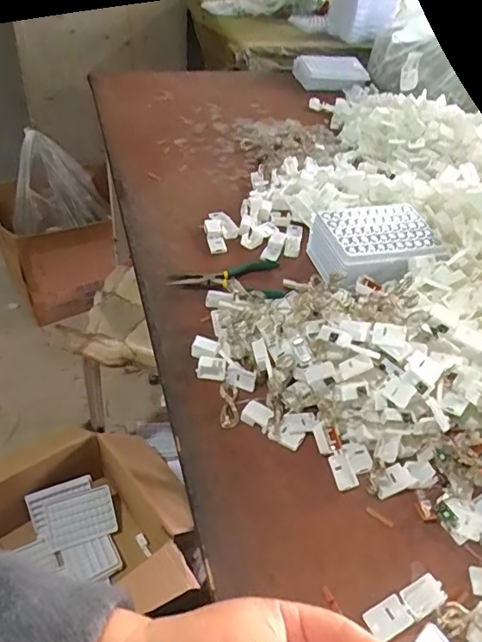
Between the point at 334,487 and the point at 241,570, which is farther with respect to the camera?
the point at 334,487

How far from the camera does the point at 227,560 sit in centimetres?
35.3

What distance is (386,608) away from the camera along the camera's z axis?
337 millimetres

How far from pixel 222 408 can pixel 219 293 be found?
139mm

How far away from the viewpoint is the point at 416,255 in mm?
546

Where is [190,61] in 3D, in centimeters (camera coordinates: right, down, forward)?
(-16.7, -86.1, 166.7)

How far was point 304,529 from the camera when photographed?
37.4cm

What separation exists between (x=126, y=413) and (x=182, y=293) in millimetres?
955

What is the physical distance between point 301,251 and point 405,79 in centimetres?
61.8

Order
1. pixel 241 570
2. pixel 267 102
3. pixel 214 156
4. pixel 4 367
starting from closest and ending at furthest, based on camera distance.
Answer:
1. pixel 241 570
2. pixel 214 156
3. pixel 267 102
4. pixel 4 367

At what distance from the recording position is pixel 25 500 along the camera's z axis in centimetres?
103.3

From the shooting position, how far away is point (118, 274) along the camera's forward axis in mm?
969

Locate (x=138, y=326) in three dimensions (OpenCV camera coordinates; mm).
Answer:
(-176, 10, 860)

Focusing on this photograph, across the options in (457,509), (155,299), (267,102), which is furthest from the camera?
(267,102)

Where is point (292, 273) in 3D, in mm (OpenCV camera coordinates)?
(62, -58, 605)

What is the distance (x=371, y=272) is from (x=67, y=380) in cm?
107.9

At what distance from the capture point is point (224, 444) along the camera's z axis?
420mm

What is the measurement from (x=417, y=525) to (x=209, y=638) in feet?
0.683

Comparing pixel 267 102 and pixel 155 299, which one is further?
pixel 267 102

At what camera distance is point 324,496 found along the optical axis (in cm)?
39.2

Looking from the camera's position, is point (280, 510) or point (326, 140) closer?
point (280, 510)

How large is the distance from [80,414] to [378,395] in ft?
3.520

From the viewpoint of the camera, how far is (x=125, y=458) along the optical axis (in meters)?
1.058
